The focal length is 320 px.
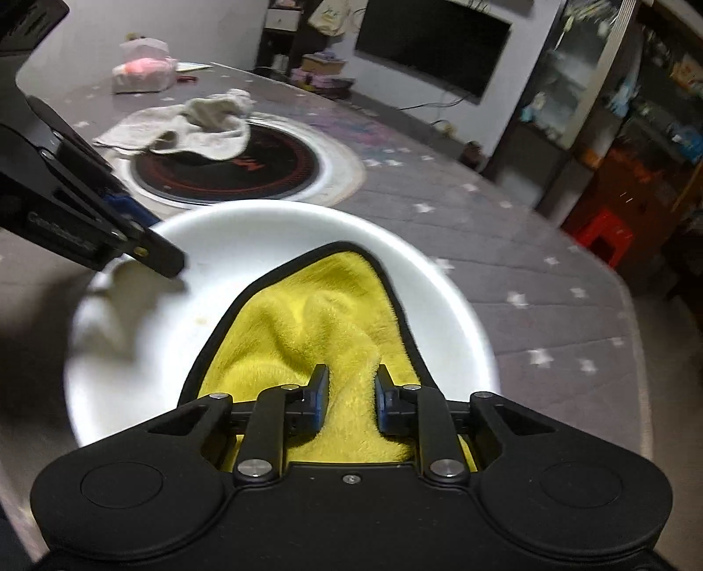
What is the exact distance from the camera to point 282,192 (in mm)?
314

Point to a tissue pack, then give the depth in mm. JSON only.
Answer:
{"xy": [141, 73], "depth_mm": 413}

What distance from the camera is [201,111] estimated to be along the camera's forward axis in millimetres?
352

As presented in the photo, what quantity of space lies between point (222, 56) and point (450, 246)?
8.150 ft

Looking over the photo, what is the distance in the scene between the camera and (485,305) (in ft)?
0.90

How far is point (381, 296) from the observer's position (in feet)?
0.55

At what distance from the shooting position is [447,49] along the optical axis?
1.68 m

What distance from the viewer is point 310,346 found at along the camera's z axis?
142mm

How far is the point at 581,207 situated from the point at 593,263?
172.2 cm

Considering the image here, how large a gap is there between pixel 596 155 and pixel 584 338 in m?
1.86

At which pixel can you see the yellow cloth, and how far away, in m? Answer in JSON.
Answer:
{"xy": [317, 316], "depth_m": 0.150}

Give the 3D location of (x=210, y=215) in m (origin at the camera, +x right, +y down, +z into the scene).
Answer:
(-0.092, -0.049, 0.197)

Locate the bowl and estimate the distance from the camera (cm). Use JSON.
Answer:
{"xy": [264, 229], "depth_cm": 21.8}

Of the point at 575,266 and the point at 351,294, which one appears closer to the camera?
the point at 351,294

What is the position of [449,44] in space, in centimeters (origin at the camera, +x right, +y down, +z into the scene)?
(64.8, -162.8, 164.5)

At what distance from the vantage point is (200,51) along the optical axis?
1.64m

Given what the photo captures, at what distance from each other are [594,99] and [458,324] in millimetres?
1823

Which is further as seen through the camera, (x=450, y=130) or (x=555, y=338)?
(x=450, y=130)

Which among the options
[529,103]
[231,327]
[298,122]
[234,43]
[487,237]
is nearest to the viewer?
[231,327]

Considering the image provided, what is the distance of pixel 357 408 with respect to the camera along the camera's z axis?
110 mm
